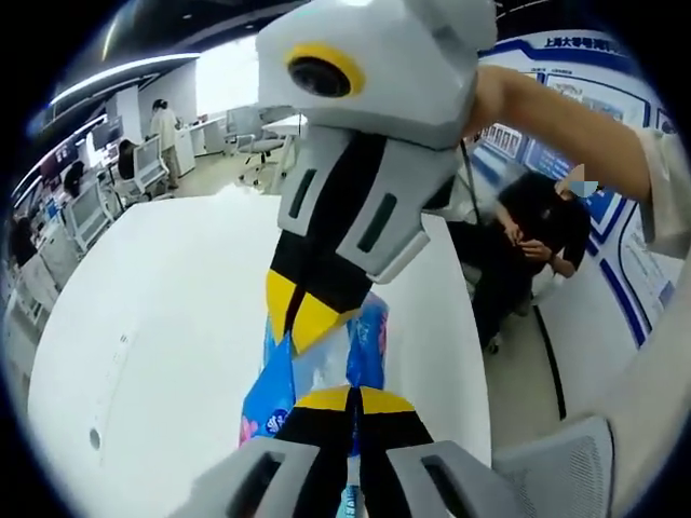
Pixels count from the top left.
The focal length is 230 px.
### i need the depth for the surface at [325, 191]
The distance from the camera to the surface at [325, 191] is 10.1 cm.

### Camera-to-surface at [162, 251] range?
The distance between the lens and the surface at [162, 251] is 38.4 cm.

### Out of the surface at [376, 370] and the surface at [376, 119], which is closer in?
For the surface at [376, 370] versus the surface at [376, 119], closer to the camera is the surface at [376, 119].

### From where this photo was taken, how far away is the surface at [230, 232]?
The estimated depth of the surface at [230, 232] from the camera is 44.1 cm.

